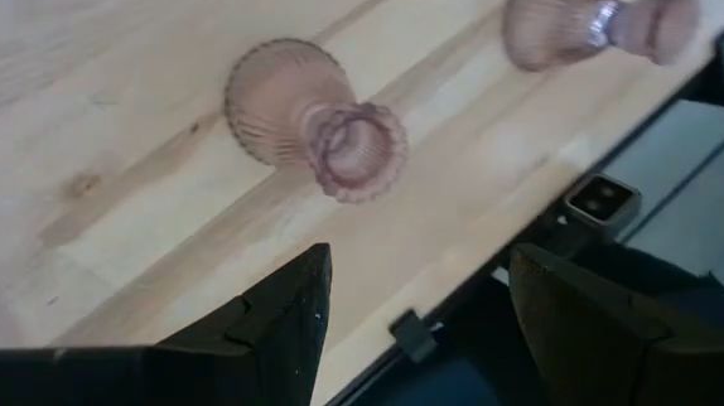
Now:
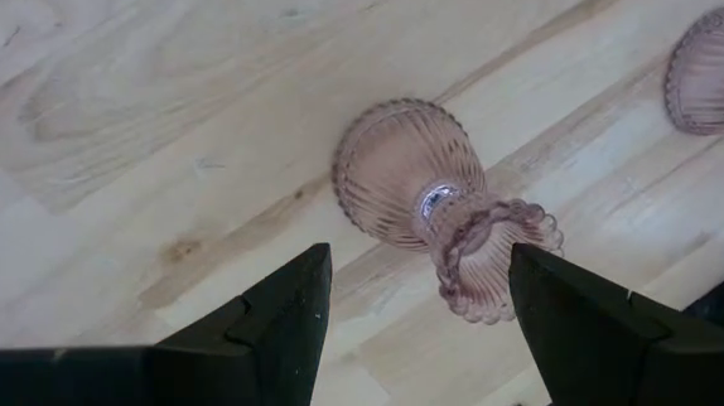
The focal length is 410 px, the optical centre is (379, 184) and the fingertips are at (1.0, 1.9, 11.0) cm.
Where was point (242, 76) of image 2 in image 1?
[128, 15]
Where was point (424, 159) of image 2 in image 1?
[307, 91]
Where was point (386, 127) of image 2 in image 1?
[270, 64]
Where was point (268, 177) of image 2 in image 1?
[162, 112]
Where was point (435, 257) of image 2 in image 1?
[313, 160]
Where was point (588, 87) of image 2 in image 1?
[443, 31]
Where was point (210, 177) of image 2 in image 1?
[103, 113]
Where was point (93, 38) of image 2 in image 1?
out of view
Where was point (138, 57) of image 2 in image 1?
out of view
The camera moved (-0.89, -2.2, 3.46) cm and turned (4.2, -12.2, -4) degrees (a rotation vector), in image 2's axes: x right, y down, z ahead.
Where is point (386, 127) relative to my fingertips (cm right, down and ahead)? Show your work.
In image 1: (270, 64)
Lens distortion: small
Corrected for the turn = (270, 64) rotated by (-4.2, 12.2, 4) degrees = (368, 95)
Shift in y = 95 - 127 = -32 px
Pixels from centre = 95 - 184 = -89 px
Depth = (focal length * move down - pixels from centre * move ahead) / shift = (410 * (-2.2) - (-89) * 3.46) / (-32) = (-902 - (-307.94)) / (-32) = -594.06 / (-32) = 18.6 cm
Right of the camera = (x - centre x) * depth / focal length = (386 - 379) * 18.6 / 410 = 0.3 cm
Down from the camera = (y - centre y) * depth / focal length = (127 - 184) * 18.6 / 410 = -2.6 cm
Offset = (right, down, depth) - fingertips = (0.3, -2.6, 18.6) - (1.0, 1.9, 11.0) = (-0.7, -4.5, 7.6) cm
Between the fingers? no
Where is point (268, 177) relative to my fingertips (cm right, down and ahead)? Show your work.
In image 1: (162, 112)
Lens distortion: small
Corrected for the turn = (162, 112) rotated by (-4.2, 12.2, 4) degrees = (269, 137)
Shift in y = 137 - 177 = -40 px
Pixels from centre = 137 - 184 = -47 px
Depth = (focal length * move down - pixels from centre * move ahead) / shift = (410 * (-2.2) - (-47) * 3.46) / (-40) = (-902 - (-162.62)) / (-40) = -739.38 / (-40) = 18.5 cm
Right of the camera = (x - centre x) * depth / focal length = (268 - 379) * 18.5 / 410 = -5.0 cm
Down from the camera = (y - centre y) * depth / focal length = (177 - 184) * 18.5 / 410 = -0.3 cm
Offset = (right, down, depth) - fingertips = (-5.0, -0.3, 18.5) - (1.0, 1.9, 11.0) = (-6.0, -2.2, 7.5) cm
Between the fingers? no
